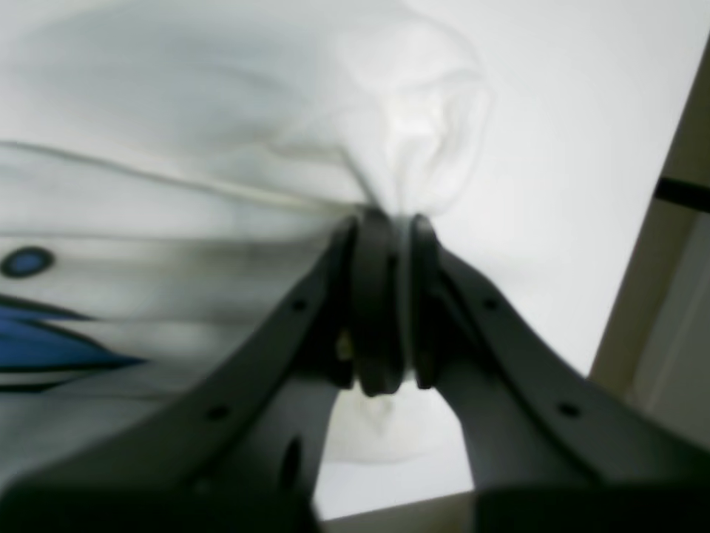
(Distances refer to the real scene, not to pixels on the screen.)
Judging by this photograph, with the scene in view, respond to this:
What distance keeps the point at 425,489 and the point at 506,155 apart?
22.2cm

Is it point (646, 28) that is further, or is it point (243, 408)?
point (646, 28)

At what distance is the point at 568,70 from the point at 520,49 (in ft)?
0.094

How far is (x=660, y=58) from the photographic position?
18.8cm

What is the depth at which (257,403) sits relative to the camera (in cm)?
6.2

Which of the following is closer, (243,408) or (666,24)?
(243,408)

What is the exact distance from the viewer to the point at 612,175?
0.209 meters

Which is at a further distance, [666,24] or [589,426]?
[666,24]

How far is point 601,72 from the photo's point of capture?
0.185 metres

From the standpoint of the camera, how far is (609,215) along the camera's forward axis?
21.9cm

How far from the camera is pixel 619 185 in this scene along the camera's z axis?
0.212 metres

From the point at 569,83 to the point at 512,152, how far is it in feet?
0.136

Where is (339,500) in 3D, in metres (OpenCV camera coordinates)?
(-0.008, 0.141, 0.246)

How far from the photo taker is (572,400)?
0.058 m

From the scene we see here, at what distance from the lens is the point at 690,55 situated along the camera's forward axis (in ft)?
0.626

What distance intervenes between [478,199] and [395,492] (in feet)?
0.643

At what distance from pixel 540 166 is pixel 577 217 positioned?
4.2 cm

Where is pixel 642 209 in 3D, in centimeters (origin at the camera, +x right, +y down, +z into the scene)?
(17.0, -3.3, 22.3)

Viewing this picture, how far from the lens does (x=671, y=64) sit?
0.191 metres

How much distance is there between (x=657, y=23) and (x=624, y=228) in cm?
10.6

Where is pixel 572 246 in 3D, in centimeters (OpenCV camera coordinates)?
(12.5, -1.1, 22.1)
